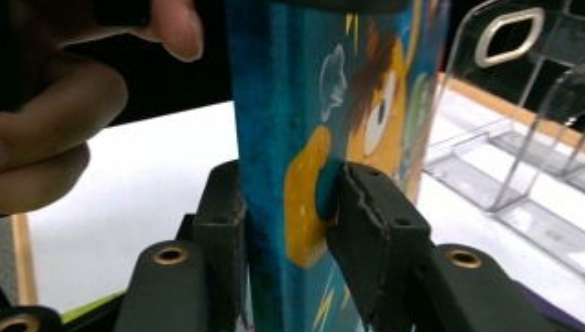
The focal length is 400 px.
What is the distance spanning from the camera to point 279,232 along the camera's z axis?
0.079 metres

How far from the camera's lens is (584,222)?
0.334m

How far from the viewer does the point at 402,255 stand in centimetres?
7.5

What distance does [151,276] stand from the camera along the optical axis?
62 mm

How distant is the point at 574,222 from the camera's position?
33.4 cm

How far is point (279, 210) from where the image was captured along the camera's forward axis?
0.077m

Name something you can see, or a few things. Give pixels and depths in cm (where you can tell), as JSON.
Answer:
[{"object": "book", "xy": [268, 99], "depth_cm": 6.8}, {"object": "clear plastic organizer", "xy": [534, 99]}]

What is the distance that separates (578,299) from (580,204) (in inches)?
4.40

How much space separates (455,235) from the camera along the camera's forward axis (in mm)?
314

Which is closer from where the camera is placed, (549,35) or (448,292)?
(448,292)

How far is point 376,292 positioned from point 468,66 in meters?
0.323

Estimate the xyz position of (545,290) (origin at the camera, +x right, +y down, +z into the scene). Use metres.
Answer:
(0.170, 0.084, 0.278)

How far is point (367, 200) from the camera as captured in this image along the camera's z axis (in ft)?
0.284

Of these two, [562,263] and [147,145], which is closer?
[562,263]

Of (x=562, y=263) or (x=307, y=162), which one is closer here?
(x=307, y=162)

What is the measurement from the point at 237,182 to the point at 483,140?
1.302ft

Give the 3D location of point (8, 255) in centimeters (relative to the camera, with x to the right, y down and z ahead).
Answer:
(-79.4, 25.1, 104.0)

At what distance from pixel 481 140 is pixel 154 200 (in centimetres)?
32.9
